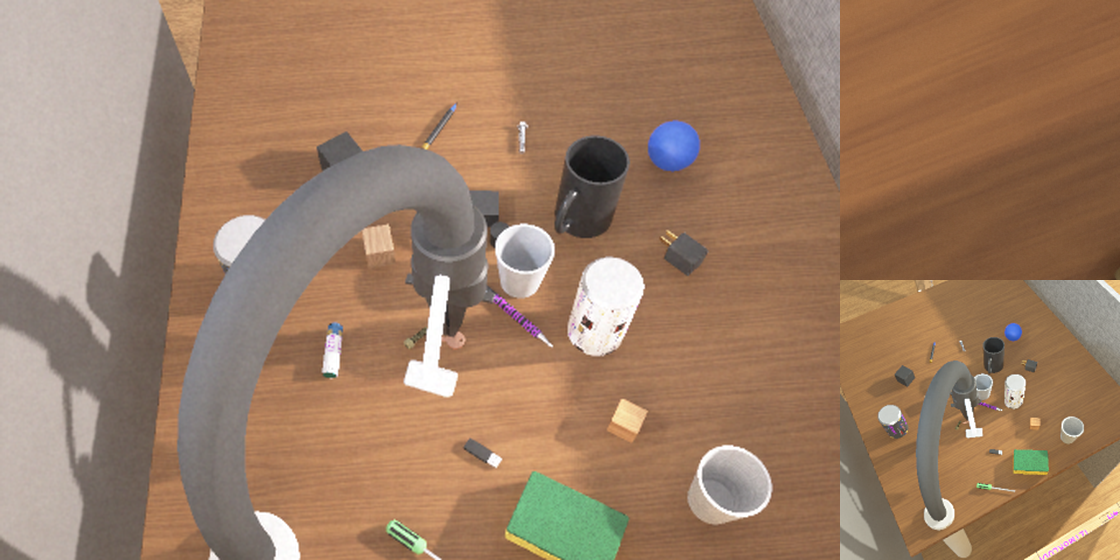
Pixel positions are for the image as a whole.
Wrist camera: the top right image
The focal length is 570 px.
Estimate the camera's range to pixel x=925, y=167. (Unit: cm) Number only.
12.3
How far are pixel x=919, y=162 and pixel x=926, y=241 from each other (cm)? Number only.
2.0
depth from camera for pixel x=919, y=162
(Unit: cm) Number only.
12.2
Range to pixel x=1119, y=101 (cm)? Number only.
12.3
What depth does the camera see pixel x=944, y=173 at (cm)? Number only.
12.4
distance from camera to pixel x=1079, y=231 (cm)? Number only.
13.4
